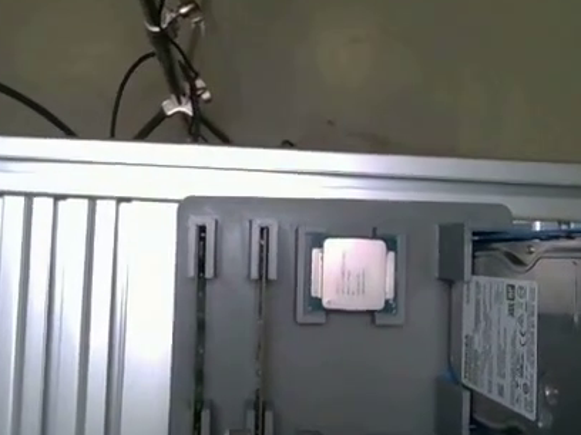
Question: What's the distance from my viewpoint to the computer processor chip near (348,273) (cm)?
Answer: I'd say 33.0 centimeters.

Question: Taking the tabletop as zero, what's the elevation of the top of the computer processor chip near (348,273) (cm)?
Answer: It reaches 2.3 centimeters.

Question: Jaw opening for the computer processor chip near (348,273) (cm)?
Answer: The computer processor chip near (348,273): about 4.4 centimeters.

